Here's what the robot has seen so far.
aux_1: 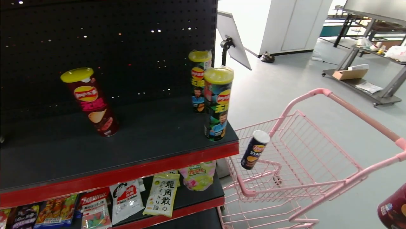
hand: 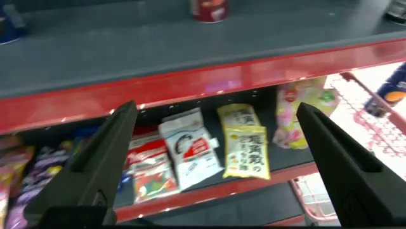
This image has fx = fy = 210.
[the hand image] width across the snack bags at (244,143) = 0.127 m
